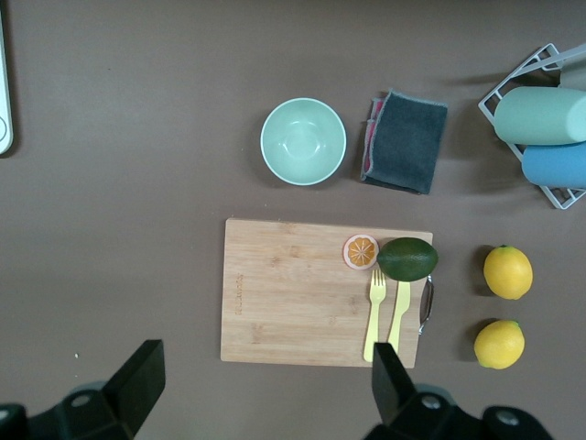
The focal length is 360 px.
**Question:** Looking at this photo, what's the depth of pixel [200, 257]?
**Answer:** 56.9 centimetres

**Question:** How far is the avocado @ [406, 258] from where the picture was taken?
**Answer:** 50.9 centimetres

**Question:** Quick one: depth of the orange slice @ [362, 252]?
**Answer:** 56.3 centimetres

**Question:** Let me know the depth of pixel [157, 290].
**Answer:** 57.4 centimetres

